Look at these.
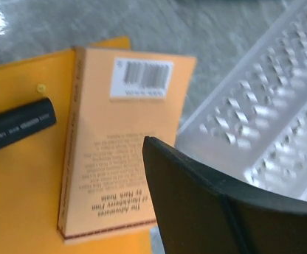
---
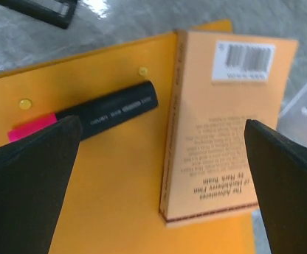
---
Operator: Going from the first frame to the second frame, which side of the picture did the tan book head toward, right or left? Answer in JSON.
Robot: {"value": "right"}
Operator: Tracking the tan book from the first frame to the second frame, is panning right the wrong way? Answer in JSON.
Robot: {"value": "no"}
